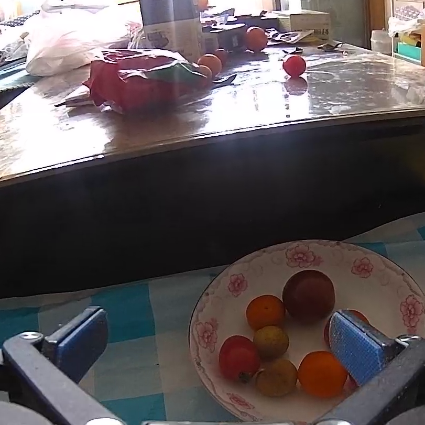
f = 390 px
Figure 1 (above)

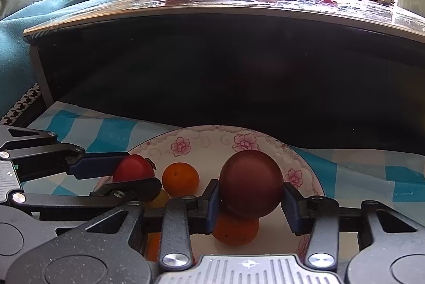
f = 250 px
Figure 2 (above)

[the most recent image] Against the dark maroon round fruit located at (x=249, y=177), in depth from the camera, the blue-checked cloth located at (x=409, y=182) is farther.
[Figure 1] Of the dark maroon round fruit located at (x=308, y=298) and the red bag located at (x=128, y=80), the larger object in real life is the red bag.
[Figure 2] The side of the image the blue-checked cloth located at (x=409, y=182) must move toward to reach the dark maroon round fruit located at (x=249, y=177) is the left.
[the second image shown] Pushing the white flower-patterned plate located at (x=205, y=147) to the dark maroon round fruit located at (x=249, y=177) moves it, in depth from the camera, closer
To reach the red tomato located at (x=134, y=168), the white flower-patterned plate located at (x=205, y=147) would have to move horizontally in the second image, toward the left.
